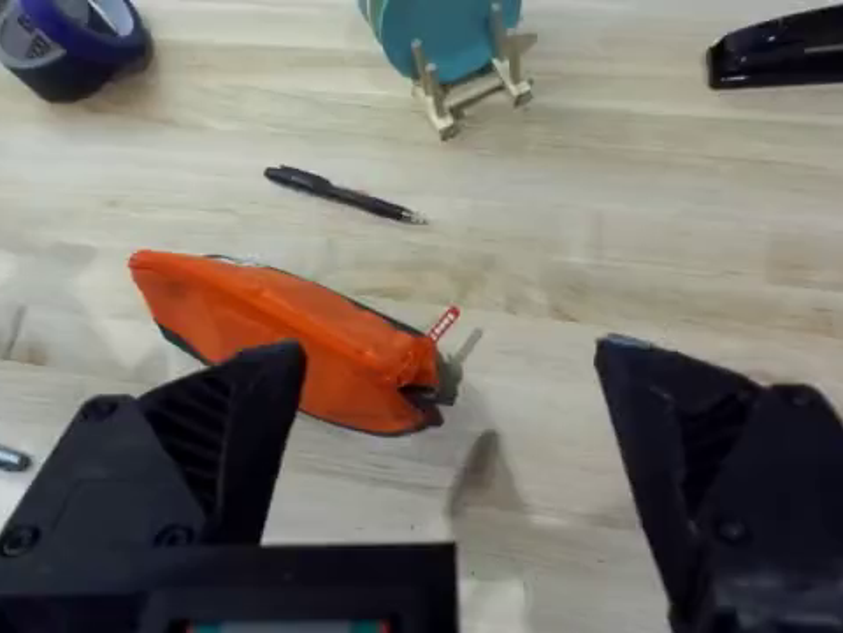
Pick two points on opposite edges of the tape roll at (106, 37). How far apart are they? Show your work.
Real size ≈ 8.6 cm
Edges: (44, 32), (146, 32)
Size in the image = 146 - 44 = 102 px
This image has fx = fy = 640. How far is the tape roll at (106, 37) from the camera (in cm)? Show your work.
Distance from the camera = focal length * real size / size in the image = 640 * 8.6 / 102 = 54.0 cm
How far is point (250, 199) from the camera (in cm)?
53.6
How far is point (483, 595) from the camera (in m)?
0.415
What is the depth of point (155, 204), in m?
0.548
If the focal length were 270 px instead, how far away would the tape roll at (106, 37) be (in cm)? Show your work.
Distance from the camera = focal length * real size / size in the image = 270 * 8.6 / 102 = 22.8 cm
